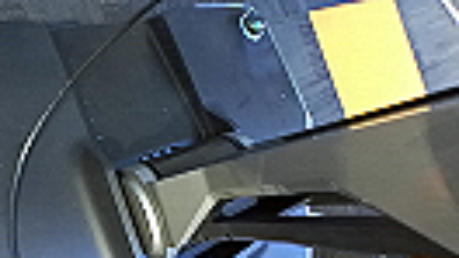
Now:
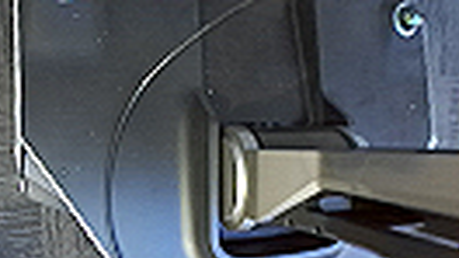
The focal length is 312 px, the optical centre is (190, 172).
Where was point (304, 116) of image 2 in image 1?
[196, 133]
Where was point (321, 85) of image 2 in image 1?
[201, 100]
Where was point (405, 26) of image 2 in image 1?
[252, 32]
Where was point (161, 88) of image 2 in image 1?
[46, 151]
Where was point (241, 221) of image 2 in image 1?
[165, 251]
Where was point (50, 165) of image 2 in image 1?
out of view
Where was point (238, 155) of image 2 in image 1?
[139, 191]
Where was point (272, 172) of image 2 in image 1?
[173, 198]
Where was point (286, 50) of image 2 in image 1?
[160, 78]
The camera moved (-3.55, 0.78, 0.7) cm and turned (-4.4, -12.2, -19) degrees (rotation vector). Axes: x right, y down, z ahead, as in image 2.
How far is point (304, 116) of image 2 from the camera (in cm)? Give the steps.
In image 1: (196, 133)
Lens distortion: small
With the camera's turn undone = (196, 133) rotated by (4.4, 12.2, 19) degrees = (280, 123)
Parallax in x = 280 - 304 = -24 px
Pixels from centre = 280 - 190 = 90 px
Depth = (focal length * move right - pixels from centre * move ahead) / parallax = (312 * (-3.55) - 90 * 0.7) / (-24) = (-1107.6 - 63) / (-24) = -1170.6 / (-24) = 48.8 cm
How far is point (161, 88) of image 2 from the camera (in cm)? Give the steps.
In image 1: (46, 151)
Lens distortion: small
With the camera's turn undone = (46, 151) rotated by (4.4, 12.2, 19) degrees = (135, 96)
Parallax in x = 135 - 161 = -26 px
Pixels from centre = 135 - 190 = -55 px
Depth = (focal length * move right - pixels from centre * move ahead) / parallax = (312 * (-3.55) - (-55) * 0.7) / (-26) = (-1107.6 - (-38.5)) / (-26) = -1069.1 / (-26) = 41.1 cm
